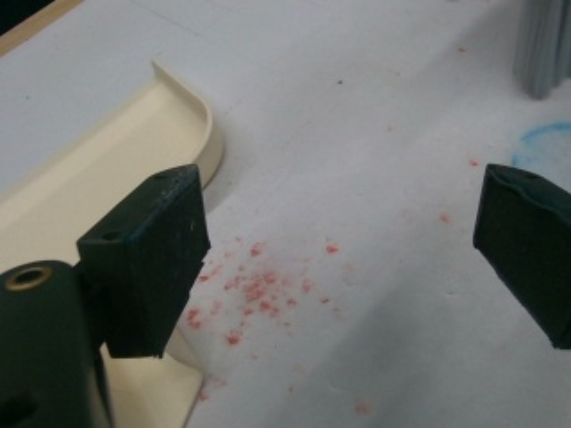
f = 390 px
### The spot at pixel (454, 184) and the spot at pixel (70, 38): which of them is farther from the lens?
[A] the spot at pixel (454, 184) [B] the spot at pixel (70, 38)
B

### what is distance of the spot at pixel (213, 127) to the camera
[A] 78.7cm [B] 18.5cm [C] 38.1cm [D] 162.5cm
B

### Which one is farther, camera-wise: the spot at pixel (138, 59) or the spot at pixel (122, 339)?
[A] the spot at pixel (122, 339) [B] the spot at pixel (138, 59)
B

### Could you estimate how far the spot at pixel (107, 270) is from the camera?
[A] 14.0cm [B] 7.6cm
B

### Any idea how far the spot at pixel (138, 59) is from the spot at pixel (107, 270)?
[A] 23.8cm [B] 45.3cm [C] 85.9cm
A

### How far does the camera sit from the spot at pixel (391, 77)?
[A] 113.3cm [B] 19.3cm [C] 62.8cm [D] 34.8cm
B

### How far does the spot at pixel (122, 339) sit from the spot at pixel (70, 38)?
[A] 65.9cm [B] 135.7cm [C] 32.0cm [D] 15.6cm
C

